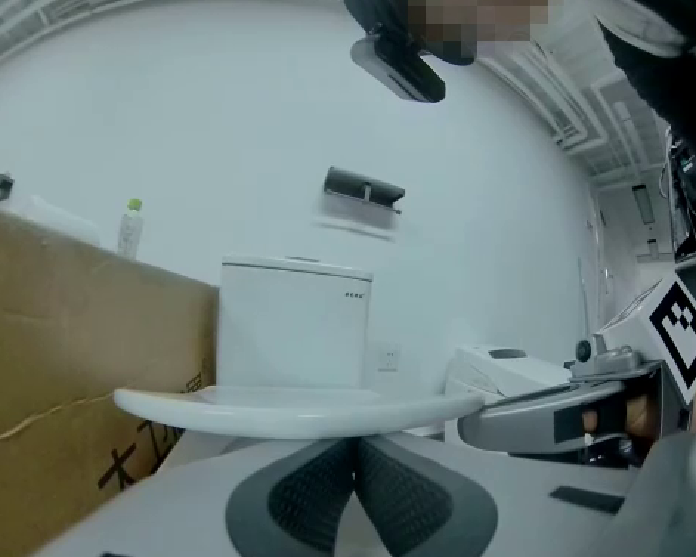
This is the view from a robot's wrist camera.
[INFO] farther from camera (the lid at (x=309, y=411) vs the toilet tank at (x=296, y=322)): The toilet tank
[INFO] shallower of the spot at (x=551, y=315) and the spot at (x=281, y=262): The spot at (x=281, y=262)
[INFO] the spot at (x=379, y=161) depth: 889 millimeters
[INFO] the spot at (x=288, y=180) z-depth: 769 millimeters
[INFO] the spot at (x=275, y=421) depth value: 79 millimeters
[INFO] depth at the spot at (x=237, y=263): 460 millimeters
